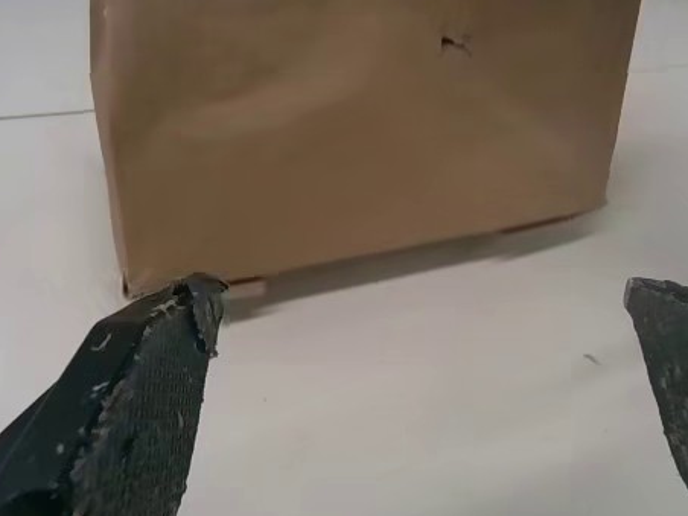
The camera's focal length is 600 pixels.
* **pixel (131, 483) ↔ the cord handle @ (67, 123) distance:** Not in this picture.
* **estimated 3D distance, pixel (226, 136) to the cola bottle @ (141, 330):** Can't see any cola bottle.
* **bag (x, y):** (359, 61)
